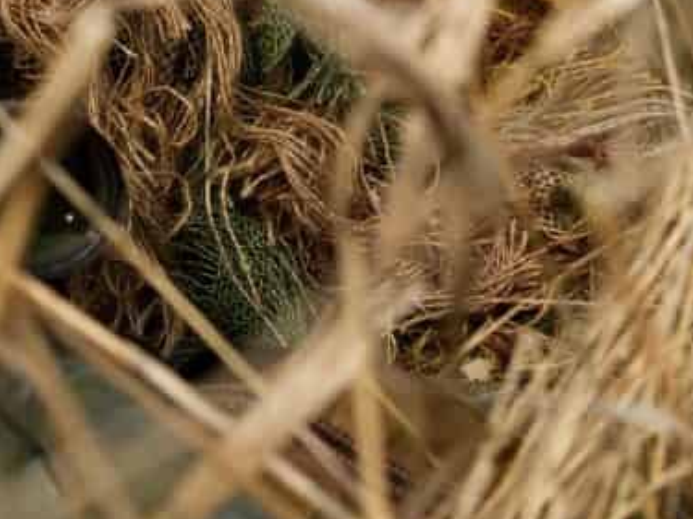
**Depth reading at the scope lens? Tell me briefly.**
Depth: 1.037 meters.

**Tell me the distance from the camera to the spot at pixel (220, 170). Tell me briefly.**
1.137 meters from the camera.

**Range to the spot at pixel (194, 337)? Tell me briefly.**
Its depth is about 1.141 meters.

